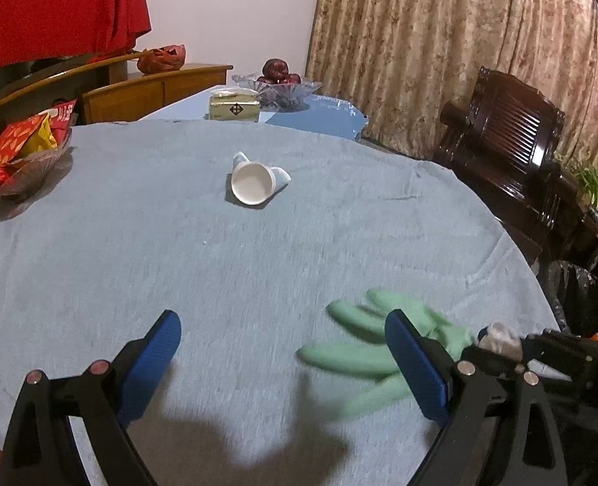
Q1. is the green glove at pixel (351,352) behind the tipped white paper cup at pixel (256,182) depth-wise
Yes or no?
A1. no

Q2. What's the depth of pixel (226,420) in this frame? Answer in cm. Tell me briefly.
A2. 14.1 cm from the camera.

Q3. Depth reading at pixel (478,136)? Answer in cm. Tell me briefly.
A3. 138.1 cm.

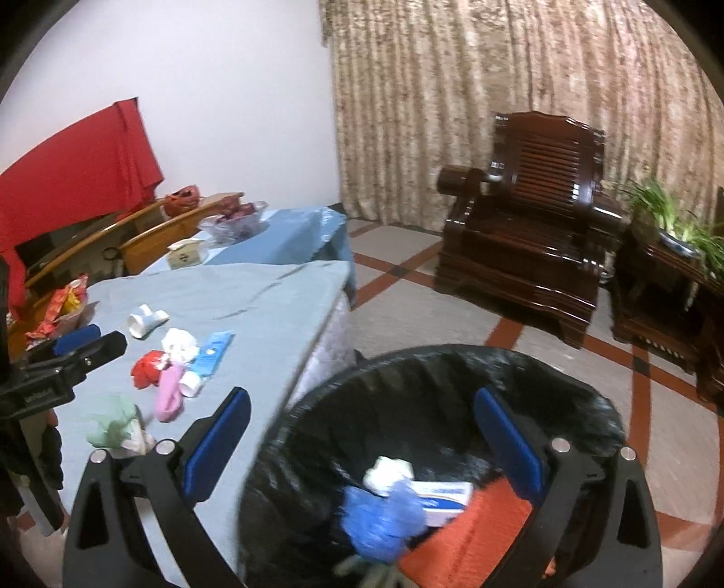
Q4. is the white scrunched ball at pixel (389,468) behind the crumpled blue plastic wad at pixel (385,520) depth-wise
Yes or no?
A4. yes

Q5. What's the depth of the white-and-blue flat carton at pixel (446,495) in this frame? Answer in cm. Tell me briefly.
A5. 26.6 cm from the camera.

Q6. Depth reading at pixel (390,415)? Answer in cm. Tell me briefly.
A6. 31.4 cm.

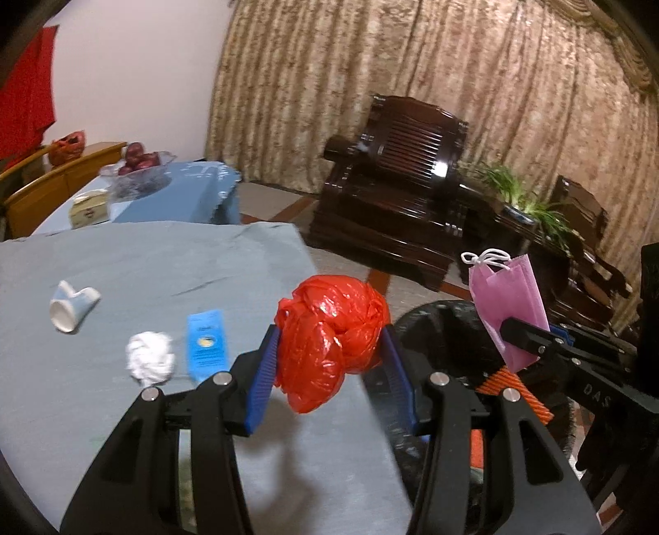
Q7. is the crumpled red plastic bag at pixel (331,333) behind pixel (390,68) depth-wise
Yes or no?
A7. no

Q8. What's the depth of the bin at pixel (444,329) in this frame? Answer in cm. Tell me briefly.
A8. 37.2 cm from the camera.

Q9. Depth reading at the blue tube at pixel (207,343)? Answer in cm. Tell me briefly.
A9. 26.2 cm.

